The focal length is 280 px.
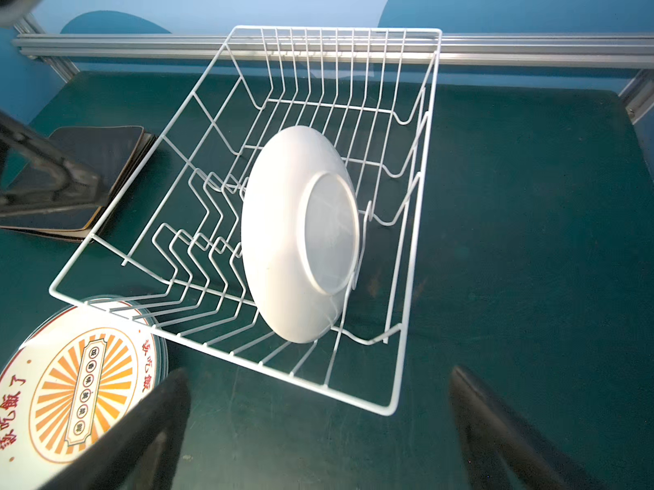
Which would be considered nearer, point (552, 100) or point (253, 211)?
point (253, 211)

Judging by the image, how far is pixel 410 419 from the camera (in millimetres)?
296

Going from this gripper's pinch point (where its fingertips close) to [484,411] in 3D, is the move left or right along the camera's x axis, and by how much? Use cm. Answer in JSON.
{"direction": "right", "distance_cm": 4.6}

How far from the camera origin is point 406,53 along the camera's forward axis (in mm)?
421

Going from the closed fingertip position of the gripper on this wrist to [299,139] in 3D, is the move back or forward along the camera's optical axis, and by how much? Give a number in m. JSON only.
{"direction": "forward", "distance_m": 0.146}

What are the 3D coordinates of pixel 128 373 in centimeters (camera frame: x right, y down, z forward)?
(-23.3, 13.9, 32.1)

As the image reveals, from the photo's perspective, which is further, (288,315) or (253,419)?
(253,419)

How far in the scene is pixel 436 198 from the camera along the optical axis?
398mm

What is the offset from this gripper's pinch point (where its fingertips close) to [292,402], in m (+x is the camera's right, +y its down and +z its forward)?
(-0.032, 0.116, 0.212)

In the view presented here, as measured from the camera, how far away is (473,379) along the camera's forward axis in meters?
0.084

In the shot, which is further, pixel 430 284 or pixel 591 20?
pixel 591 20

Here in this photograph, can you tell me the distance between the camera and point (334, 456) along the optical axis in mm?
289

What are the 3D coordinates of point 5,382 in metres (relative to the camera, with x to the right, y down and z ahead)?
(-0.376, 0.150, 0.314)

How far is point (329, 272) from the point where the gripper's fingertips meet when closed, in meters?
0.168

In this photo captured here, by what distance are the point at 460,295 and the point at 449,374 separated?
0.085m

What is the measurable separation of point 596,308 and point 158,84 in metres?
0.828

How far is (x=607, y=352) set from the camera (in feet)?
1.013

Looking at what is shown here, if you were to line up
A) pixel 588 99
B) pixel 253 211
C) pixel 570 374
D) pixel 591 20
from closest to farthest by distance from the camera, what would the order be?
pixel 253 211 < pixel 570 374 < pixel 591 20 < pixel 588 99

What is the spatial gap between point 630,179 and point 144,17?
87.6 cm

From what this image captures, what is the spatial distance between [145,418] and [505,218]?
424mm

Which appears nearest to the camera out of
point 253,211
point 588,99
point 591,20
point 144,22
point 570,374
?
point 253,211

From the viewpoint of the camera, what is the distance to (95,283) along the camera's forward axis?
38.6 cm

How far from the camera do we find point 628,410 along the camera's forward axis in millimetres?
289

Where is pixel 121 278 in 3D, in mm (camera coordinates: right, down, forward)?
(-298, 45, 386)

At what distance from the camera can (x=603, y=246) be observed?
35.3 cm

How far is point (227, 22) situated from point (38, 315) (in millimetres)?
554

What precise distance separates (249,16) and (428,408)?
63.4 centimetres
